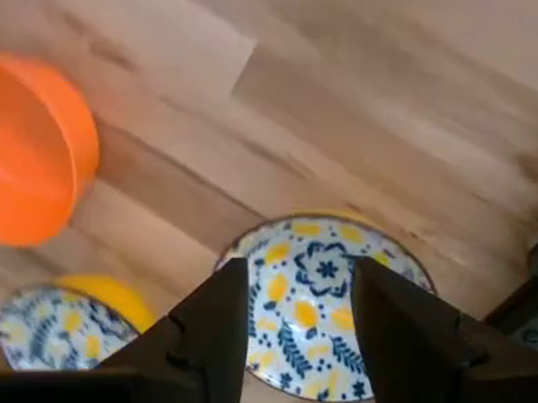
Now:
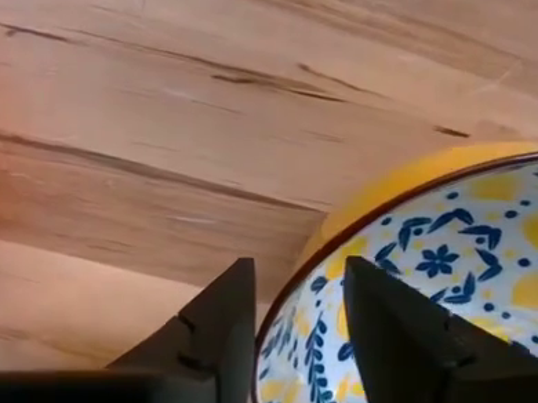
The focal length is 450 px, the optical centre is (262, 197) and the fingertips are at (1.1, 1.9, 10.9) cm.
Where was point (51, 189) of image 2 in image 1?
[151, 172]
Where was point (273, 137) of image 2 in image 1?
[263, 181]
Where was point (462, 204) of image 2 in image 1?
[339, 240]
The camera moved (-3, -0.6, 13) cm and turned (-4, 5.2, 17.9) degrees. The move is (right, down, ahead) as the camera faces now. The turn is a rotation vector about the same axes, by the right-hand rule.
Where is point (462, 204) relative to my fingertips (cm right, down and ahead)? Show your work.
Same point in image 1: (339, 240)
Lens distortion: small
Corrected for the turn = (339, 240) rotated by (4, -5.2, -17.9) degrees = (302, 190)
Shift in x = 302 − 462 = -160 px
Pixels from centre = 302 − 262 = 40 px
Depth = (focal length × move right − pixels from centre × move ahead) / shift = (450 × (-3) − 40 × 13) / (-160) = (-1350 − 520) / (-160) = -1870 / (-160) = 11.7 cm
Right of the camera = (x − centre x) × depth / focal length = (462 − 262) × 11.7 / 450 = 5.2 cm
Down from the camera = (y − centre y) × depth / focal length = (204 − 197) × 11.7 / 450 = 0.2 cm
From the fingertips = (right, down, depth) − fingertips = (5.2, 0.2, 11.7) − (1.1, 1.9, 10.9) = (4.1, -1.7, 0.8) cm
Is that point where the fingertips would close? maybe
